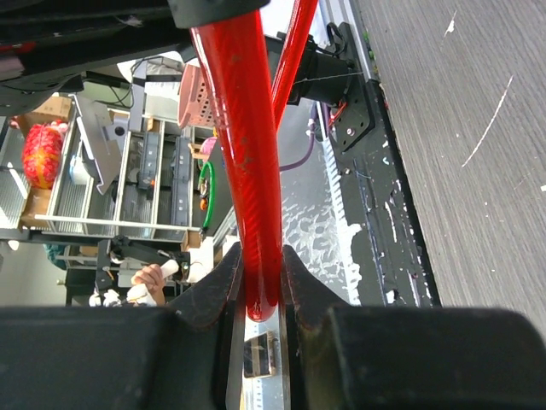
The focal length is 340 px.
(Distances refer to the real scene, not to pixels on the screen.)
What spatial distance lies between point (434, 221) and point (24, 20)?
334mm

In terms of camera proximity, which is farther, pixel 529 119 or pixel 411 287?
pixel 411 287

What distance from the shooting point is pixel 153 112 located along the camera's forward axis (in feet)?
13.725

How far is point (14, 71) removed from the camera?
0.090 meters

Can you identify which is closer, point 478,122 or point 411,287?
point 478,122

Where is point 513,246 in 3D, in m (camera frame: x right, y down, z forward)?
(0.187, 0.029, 0.254)

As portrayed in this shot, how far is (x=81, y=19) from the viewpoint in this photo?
3.60 inches

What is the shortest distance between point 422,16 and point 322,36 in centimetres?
23.6

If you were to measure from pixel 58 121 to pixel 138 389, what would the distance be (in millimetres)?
4563

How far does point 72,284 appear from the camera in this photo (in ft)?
12.924

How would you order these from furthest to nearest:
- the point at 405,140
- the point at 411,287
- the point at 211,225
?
the point at 211,225
the point at 405,140
the point at 411,287

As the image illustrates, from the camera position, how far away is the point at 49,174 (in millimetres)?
3513

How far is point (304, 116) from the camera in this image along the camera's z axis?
61.5 cm

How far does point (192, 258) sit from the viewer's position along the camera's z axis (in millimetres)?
1054

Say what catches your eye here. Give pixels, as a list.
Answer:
- red cable (243,128)

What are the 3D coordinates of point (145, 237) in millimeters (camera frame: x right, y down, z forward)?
(-1431, 328, 3894)

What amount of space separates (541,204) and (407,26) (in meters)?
0.256

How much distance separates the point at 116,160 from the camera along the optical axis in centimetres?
87.1
